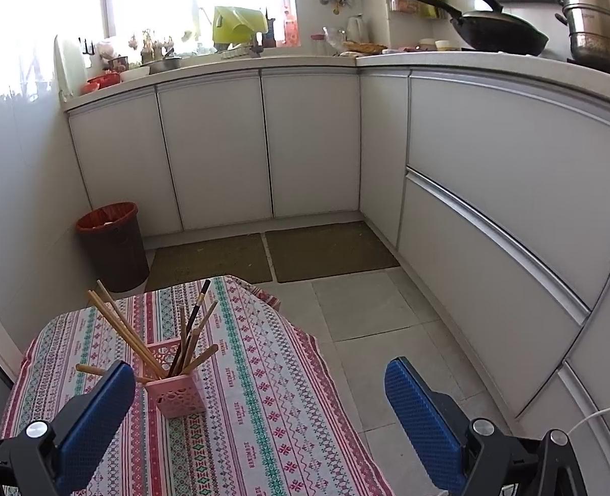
Between the spot at (46, 302) and the spot at (330, 166), the one closer to the camera is the spot at (46, 302).
Looking through the camera, the spot at (296, 219) is about 4.7 feet away.
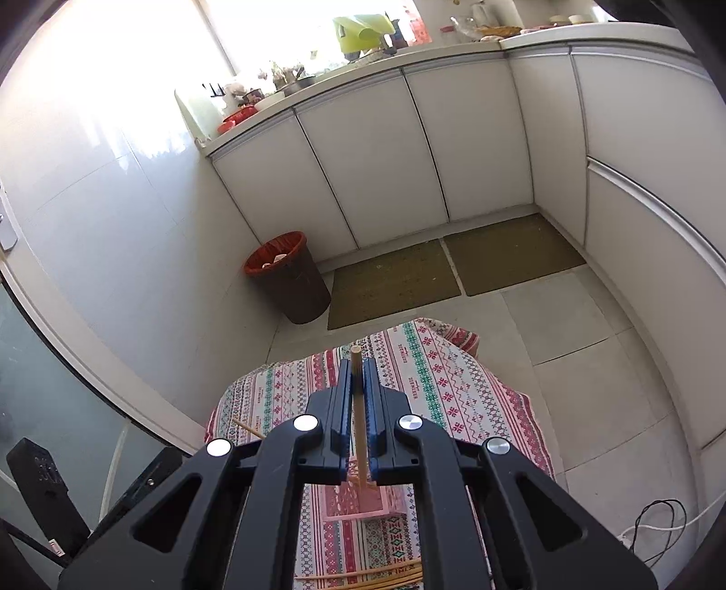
Between the spot at (594, 345) and the spot at (427, 202), the one closer to the camera is the spot at (594, 345).
Looking through the camera, the spot at (464, 241) is about 3.6 feet away.
